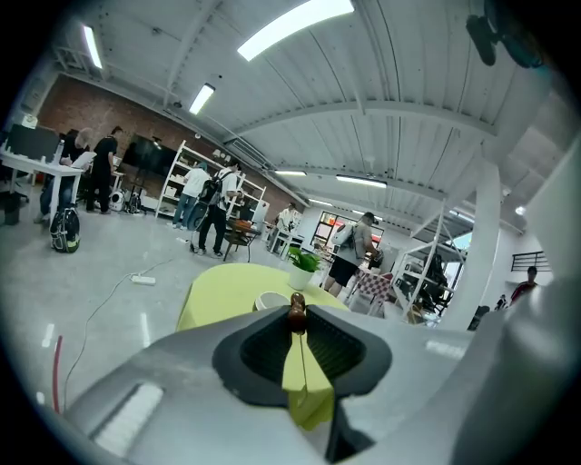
Compare the depth of the cup near (270,301) and the point at (215,283); which is closer to the camera?

The cup near (270,301)

how far away is the point at (173,165) from the camera in this shot

2.41m

Find the difference in distance from the camera, the point at (174,200) versus the point at (358,156).

0.49m

Okay, the point at (275,201) versus the point at (381,218): which one's closer to the camera?

The point at (381,218)

What's the z-distance of the point at (256,303) from the camera?

0.27m

